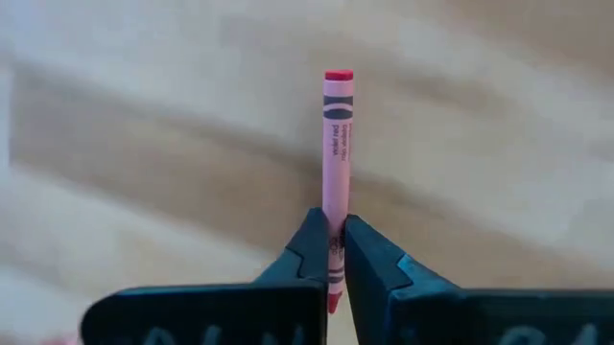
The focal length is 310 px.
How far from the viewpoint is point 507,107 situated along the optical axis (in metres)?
0.099

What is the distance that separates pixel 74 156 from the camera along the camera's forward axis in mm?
115

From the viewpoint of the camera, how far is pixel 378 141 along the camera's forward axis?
0.347ft

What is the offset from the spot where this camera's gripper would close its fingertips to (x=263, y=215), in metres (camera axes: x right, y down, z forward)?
(-0.029, -0.003, 0.008)

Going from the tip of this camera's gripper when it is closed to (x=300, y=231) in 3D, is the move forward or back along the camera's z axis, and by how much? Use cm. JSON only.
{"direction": "back", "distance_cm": 2.1}

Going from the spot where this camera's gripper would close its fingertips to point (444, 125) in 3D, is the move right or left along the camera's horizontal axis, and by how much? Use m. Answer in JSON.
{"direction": "right", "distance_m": 0.033}

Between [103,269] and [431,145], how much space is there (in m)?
0.140

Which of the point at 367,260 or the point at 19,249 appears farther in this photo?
the point at 19,249

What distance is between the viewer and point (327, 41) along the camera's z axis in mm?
97

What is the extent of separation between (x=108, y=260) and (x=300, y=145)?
9.5 centimetres

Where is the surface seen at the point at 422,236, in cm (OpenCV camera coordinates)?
(4.1, 2.4, 11.5)

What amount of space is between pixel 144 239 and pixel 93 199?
0.024 metres

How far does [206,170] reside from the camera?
0.372 ft

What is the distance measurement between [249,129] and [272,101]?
0.013m

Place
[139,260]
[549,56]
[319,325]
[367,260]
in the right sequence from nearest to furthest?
[319,325] < [367,260] < [549,56] < [139,260]

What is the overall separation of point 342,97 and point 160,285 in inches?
4.39

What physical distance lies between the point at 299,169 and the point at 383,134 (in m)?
0.031

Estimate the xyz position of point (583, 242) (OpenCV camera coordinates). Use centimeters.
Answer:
(9.8, 2.5, 11.2)

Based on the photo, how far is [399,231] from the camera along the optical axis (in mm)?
115

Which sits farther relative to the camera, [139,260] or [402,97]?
[139,260]

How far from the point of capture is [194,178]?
0.377 ft

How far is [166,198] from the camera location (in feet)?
0.387

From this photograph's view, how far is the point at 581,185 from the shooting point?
4.15 inches

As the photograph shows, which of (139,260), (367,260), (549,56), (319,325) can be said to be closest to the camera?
(319,325)

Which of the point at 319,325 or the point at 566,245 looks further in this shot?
the point at 566,245

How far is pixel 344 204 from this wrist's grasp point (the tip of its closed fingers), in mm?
12

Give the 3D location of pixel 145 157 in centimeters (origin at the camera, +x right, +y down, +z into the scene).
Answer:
(-6.1, -0.6, 11.4)
